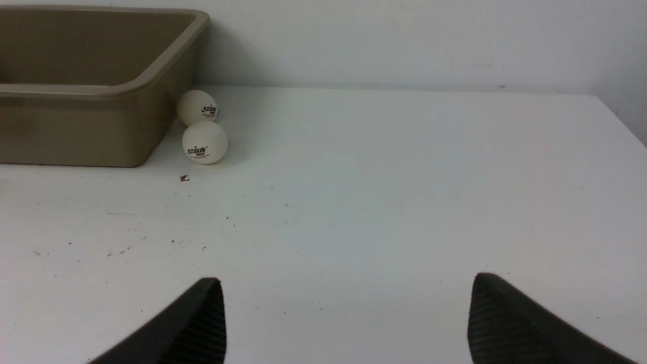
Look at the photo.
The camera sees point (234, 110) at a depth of 54 cm.
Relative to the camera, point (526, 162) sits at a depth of 46 cm.
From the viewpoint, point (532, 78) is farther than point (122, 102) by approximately 21 cm.
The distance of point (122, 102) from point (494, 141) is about 36 cm.
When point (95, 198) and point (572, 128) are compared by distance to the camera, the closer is point (95, 198).
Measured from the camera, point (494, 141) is 49 cm away.
